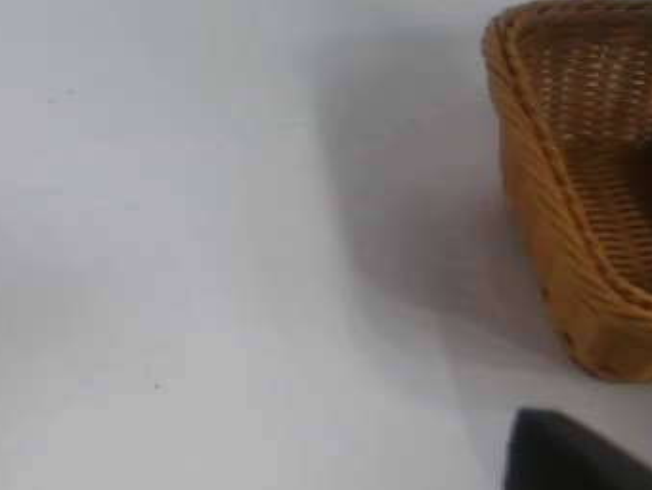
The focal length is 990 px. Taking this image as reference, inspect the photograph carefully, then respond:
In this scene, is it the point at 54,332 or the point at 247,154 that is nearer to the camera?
the point at 54,332

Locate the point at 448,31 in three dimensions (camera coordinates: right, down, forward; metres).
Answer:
(0.074, -0.131, 0.621)

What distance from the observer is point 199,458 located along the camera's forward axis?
403 millimetres

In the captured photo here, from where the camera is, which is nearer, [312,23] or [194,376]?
[194,376]

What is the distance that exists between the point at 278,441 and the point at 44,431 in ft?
0.32

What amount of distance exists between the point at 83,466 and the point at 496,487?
170 millimetres

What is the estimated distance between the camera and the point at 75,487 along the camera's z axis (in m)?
0.39

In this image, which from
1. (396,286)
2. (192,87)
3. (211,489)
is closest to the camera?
(211,489)

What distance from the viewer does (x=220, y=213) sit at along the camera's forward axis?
1.626 feet

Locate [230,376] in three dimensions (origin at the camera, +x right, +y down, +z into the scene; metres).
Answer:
(-0.042, 0.058, 0.431)

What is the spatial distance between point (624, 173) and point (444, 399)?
0.553 ft

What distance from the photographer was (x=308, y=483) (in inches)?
15.84

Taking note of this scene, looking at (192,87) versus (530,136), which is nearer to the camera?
(530,136)

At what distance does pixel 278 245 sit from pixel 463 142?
0.13 metres

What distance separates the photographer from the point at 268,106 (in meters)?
0.56

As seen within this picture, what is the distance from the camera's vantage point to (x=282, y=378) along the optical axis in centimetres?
43.5

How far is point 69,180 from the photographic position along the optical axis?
1.630ft

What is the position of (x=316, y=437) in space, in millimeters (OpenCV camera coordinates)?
(-4, 82, 418)

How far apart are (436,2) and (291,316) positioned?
0.27m

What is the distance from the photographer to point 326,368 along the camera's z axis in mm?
442

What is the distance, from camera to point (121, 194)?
49.6 cm

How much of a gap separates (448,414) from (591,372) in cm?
6.9

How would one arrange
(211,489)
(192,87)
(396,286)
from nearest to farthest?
(211,489) < (396,286) < (192,87)
